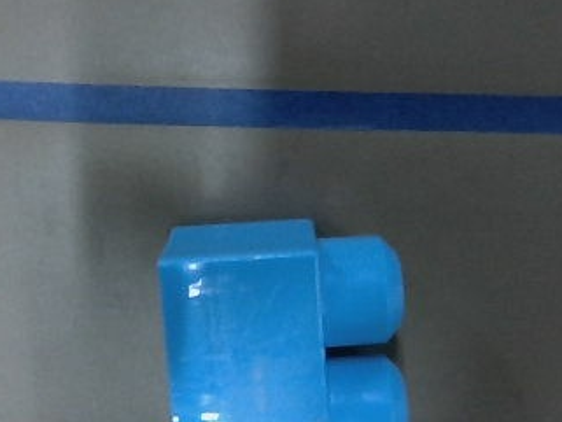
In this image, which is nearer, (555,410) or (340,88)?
(340,88)

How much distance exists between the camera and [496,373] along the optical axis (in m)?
0.223

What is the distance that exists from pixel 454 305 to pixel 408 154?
0.142ft

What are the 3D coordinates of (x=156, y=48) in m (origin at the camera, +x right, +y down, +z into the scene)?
(-0.031, -0.041, 0.202)

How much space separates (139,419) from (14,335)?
4.1 centimetres

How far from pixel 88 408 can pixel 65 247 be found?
0.046 metres

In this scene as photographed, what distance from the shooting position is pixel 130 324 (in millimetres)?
219

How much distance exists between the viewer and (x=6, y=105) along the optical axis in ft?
0.674

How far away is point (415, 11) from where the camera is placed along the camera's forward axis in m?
0.200

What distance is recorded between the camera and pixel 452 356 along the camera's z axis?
0.222m

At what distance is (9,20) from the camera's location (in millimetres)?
201

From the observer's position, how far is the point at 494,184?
210mm

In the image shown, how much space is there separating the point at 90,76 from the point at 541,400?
0.149 metres

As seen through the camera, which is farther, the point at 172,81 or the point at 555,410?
the point at 555,410

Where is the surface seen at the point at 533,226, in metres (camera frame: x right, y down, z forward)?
(0.066, 0.004, 0.213)

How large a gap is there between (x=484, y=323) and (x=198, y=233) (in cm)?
8.1

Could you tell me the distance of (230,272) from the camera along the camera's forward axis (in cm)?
18.4

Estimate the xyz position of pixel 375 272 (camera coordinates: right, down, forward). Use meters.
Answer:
(0.022, 0.014, 0.190)

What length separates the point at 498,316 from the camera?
219 mm

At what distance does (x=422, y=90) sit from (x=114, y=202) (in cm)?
8.4
